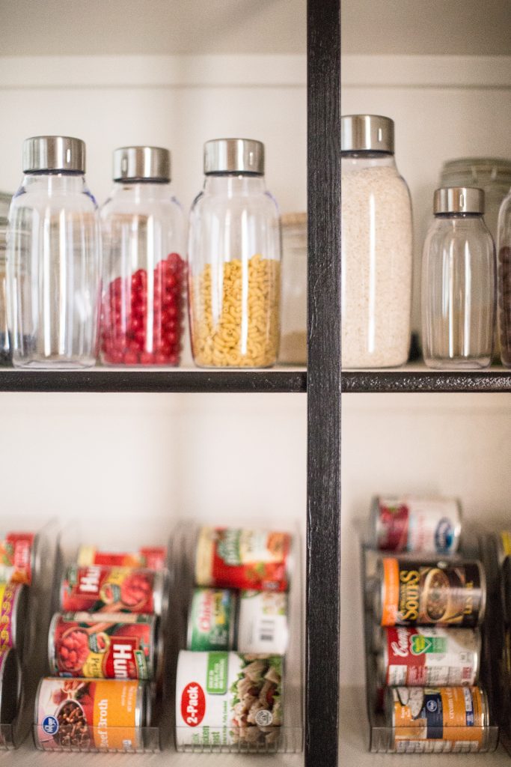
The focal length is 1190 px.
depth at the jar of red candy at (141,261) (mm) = 1186
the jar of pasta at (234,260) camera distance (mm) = 1162
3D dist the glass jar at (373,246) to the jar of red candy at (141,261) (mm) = 230
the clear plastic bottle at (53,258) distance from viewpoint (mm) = 1163
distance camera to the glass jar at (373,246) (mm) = 1144
